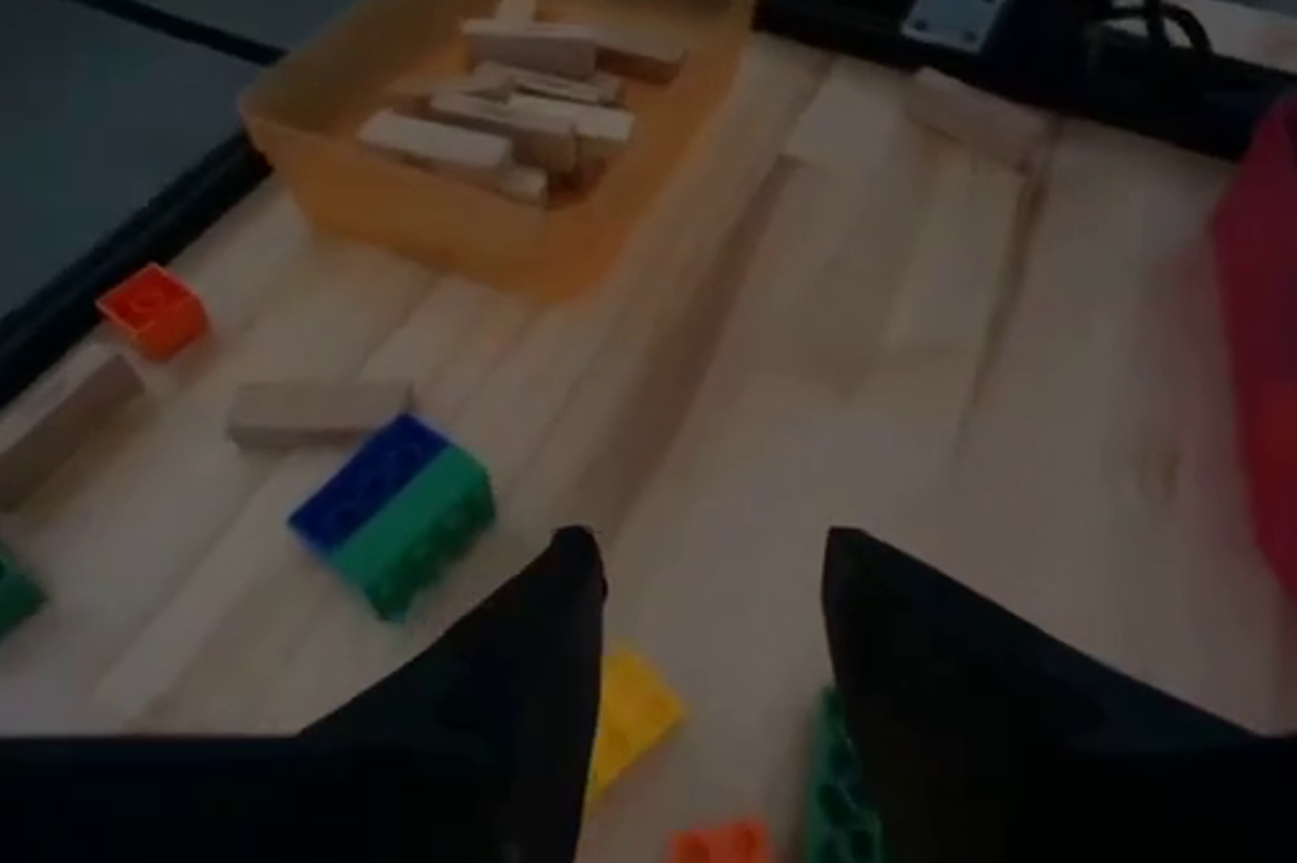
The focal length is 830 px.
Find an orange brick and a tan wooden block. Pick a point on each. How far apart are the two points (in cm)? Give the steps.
Orange brick: at (154, 307), depth ~ 37.4 cm
Tan wooden block: at (11, 458), depth ~ 32.7 cm
Offset in the image plane ~ 7.3 cm
Depth offset = 37.4 - 32.7 = 4.7 cm
Total distance = sqrt(offset in the image plane**2 + depth offset**2) = sqrt(7.3**2 + 4.7**2) = 8.7 cm
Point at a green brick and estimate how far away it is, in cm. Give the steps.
Location: (391, 560)
Edges: (362, 589), (484, 475)
Apparent span = sqrt((484 - 362)**2 + (589 - 475)**2) = 167 px
Actual span ~ 5.9 cm
Distance = focal length * actual span / apparent span = 830 * 5.9 / 167 = 29.3 cm
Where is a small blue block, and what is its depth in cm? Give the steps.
Location: (402, 448)
Edges: (304, 540), (425, 426)
Apparent span = sqrt((425 - 304)**2 + (540 - 426)**2) = 166 px
Actual span ~ 6.3 cm
Distance = focal length * actual span / apparent span = 830 * 6.3 / 166 = 31.5 cm
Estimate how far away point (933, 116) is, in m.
0.49
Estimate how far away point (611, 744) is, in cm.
27.0
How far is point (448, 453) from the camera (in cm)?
31.9
